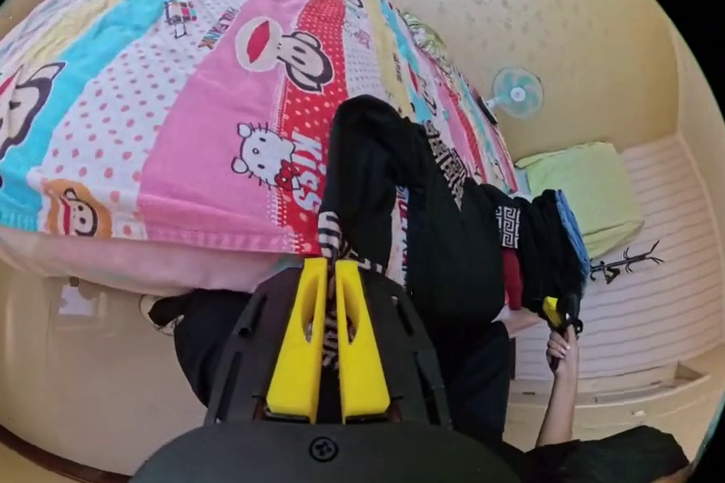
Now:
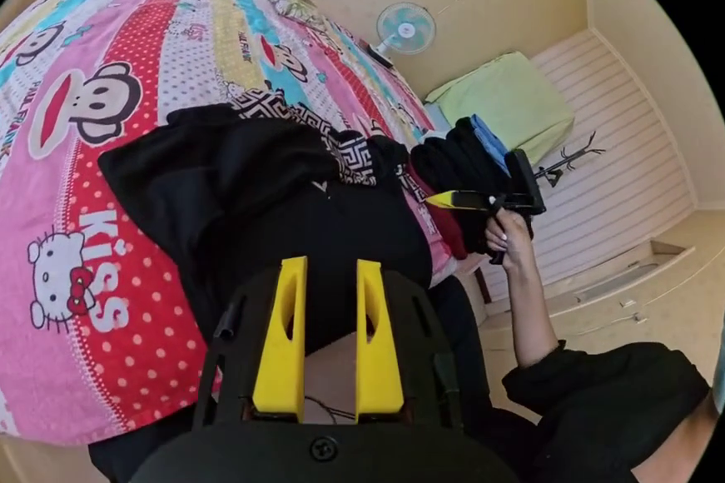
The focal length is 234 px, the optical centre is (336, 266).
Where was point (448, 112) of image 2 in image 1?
[533, 181]
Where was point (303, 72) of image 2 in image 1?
[434, 106]
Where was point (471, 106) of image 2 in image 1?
[556, 182]
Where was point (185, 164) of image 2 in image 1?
[369, 140]
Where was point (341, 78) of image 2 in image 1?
[459, 122]
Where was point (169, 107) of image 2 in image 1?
[354, 92]
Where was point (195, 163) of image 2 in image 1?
[375, 143]
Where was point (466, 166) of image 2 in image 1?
[542, 230]
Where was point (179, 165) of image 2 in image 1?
[366, 138]
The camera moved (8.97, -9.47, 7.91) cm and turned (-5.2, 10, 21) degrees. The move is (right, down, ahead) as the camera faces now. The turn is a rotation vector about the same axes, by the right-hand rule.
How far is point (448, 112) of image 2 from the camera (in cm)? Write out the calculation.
Same point in image 1: (533, 181)
Lens distortion: too large to triangulate
Depth ≈ 180.8 cm
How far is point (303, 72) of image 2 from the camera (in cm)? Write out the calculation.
Same point in image 1: (434, 106)
Lens distortion: too large to triangulate
Depth ≈ 51.1 cm
